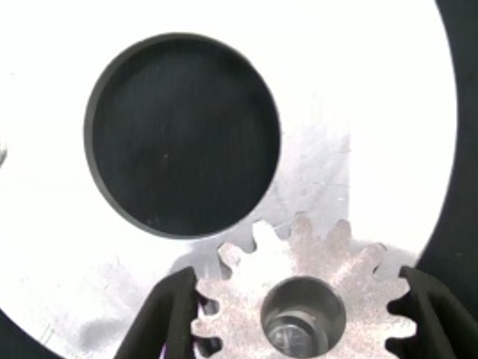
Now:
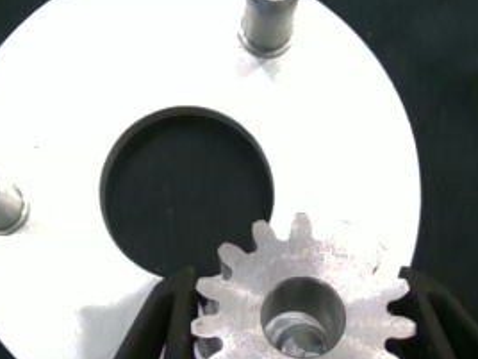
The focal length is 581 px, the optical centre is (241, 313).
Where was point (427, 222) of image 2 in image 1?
[457, 191]
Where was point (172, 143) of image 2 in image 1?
[167, 72]
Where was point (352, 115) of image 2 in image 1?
[384, 58]
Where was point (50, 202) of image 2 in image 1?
[30, 142]
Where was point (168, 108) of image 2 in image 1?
[162, 34]
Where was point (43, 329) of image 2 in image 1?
[25, 280]
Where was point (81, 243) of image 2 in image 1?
[63, 191]
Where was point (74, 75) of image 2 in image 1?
out of view
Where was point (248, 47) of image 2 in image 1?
out of view
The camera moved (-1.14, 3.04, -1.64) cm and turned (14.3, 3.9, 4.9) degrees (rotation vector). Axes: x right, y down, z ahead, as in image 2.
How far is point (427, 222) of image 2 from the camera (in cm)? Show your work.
Match in image 1: (457, 191)
Lens distortion: small
Corrected for the turn = (457, 191) rotated by (-14.3, -3.9, -4.9) degrees = (404, 323)
Shift in y = 323 - 222 = 101 px
Pixels from centre = 323 - 313 = 10 px
Depth = (focal length · move down - pixels from centre · move ahead) / shift = (581 · 3.04 - 10 · (-1.64)) / 101 = (1766.24 - (-16.4)) / 101 = 1782.64 / 101 = 17.6 cm
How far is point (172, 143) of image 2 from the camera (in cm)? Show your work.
Match in image 1: (167, 72)
Lens distortion: small
Corrected for the turn = (167, 72) rotated by (-14.3, -3.9, -4.9) degrees = (119, 235)
Shift in y = 235 - 143 = 92 px
Pixels from centre = 235 - 313 = -78 px
Depth = (focal length · move down - pixels from centre · move ahead) / shift = (581 · 3.04 - (-78) · (-1.64)) / 92 = (1766.24 - 127.92) / 92 = 1638.32 / 92 = 17.8 cm
